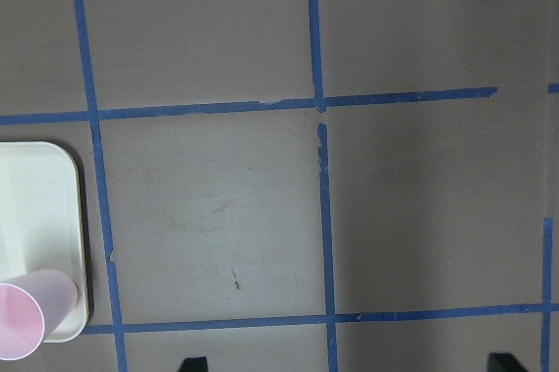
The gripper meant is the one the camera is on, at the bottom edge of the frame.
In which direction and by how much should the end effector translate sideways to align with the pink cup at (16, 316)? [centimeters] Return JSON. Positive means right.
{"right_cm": -31.6}
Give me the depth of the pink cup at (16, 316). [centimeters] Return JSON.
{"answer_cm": 46.5}
